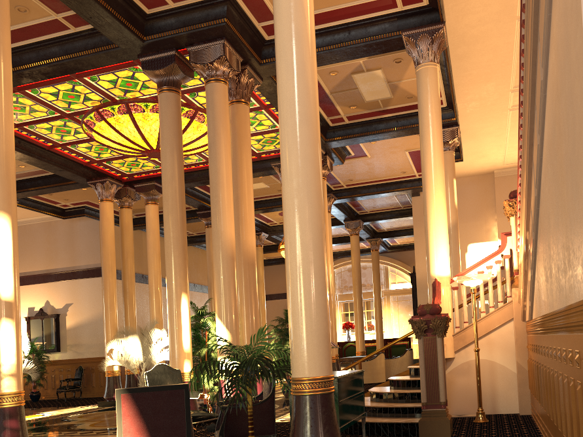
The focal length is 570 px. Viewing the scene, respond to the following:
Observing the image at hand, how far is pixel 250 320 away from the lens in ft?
30.7

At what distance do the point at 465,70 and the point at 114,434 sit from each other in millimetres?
9131

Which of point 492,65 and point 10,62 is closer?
point 10,62

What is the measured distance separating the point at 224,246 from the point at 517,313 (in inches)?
176

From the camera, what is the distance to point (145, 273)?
22.0 meters

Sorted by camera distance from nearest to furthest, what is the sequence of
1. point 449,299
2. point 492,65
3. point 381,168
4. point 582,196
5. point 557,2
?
point 582,196
point 557,2
point 449,299
point 492,65
point 381,168

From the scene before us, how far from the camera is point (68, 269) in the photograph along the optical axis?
65.6 feet

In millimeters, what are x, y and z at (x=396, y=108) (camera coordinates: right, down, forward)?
(2258, -2320, 12848)

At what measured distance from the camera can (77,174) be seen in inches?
600

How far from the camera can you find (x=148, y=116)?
39.4ft

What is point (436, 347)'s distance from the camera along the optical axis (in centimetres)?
657

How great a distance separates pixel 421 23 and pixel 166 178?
4.56 m

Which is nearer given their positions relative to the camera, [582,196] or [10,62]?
[582,196]

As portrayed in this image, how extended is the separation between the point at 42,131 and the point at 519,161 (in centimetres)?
1026

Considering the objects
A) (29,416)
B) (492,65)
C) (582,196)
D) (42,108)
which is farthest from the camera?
(29,416)

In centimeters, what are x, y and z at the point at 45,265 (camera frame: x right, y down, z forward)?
(-844, 167, 2035)

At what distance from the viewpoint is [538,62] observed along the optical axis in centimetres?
483

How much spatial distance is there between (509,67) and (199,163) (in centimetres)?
789

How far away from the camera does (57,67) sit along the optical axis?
10.0 meters

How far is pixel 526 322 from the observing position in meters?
7.86

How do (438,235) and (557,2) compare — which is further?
(438,235)

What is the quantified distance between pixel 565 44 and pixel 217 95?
642 centimetres

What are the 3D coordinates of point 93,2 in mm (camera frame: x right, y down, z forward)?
(-2610, -2762, 8399)
